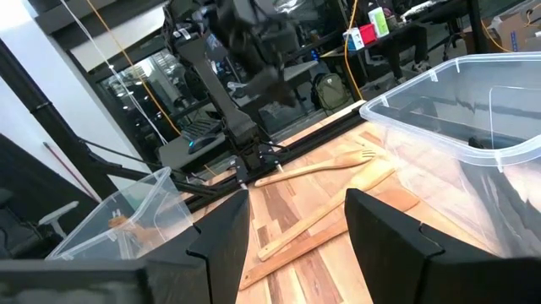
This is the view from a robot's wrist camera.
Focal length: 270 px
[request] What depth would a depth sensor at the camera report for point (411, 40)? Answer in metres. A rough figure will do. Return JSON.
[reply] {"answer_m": 3.1}
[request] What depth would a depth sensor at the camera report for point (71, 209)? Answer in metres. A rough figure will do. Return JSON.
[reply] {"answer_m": 2.1}
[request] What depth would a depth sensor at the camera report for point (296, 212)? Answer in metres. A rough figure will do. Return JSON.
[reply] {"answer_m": 0.5}
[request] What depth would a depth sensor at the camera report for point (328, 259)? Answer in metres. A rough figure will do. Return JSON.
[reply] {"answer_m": 0.4}
